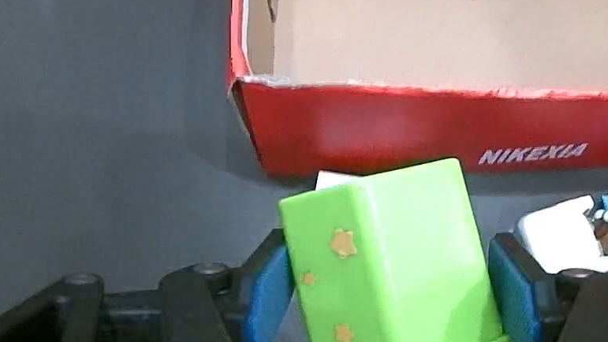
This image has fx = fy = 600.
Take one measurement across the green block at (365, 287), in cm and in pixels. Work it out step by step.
Real size ≈ 4.5 cm
Opposite edges: (301, 305), (484, 257)
Size in the image = √((484 - 301)² + (305 - 257)²) = 189 px
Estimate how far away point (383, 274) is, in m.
0.13
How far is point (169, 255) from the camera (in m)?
0.32
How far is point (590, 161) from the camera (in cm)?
33.4
